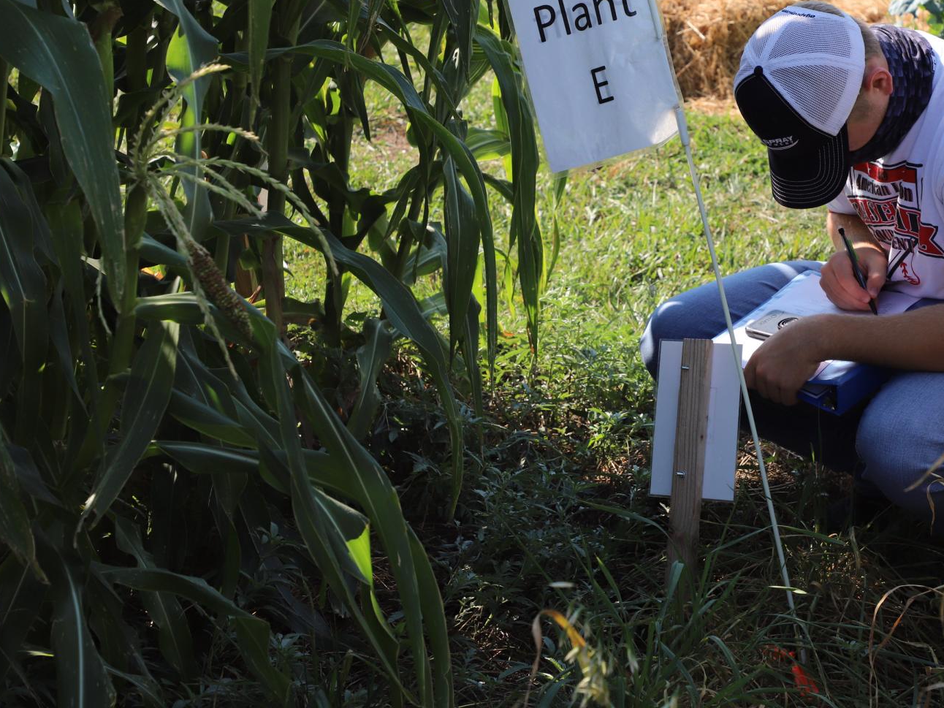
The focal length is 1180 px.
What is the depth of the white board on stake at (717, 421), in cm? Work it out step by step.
Edge pixels: (716, 342), (704, 499)
Actual size ≈ 27.1 cm
Size in pixels = √((716 − 704)² + (499 − 342)²) = 157 px
Depth = focal length × actual size ÷ size in pixels = 1180 × 27.1 ÷ 157 = 203.7 cm
